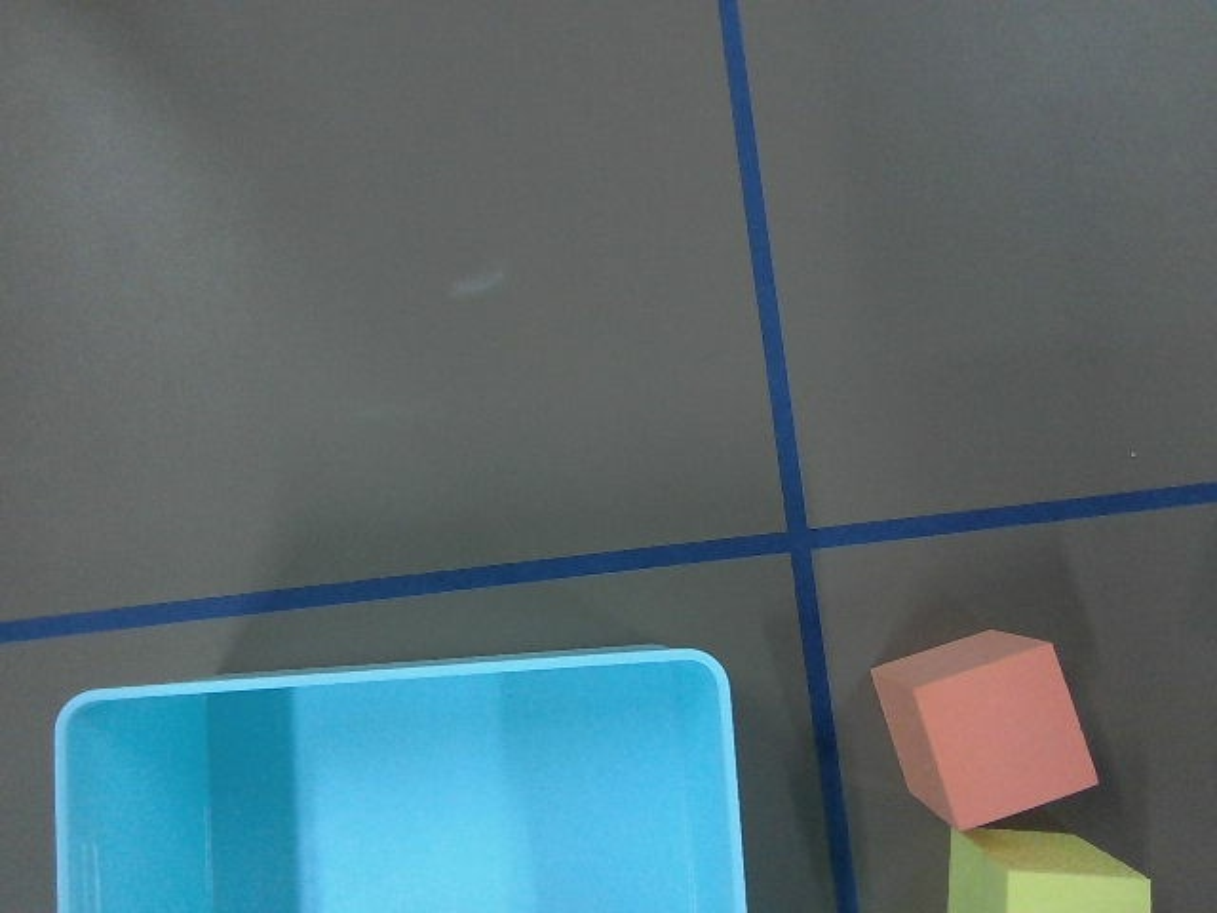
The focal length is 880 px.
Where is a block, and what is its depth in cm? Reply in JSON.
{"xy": [978, 708], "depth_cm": 36.4}
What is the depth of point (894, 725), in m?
0.406
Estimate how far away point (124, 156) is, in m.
0.436
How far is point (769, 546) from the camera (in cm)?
42.5
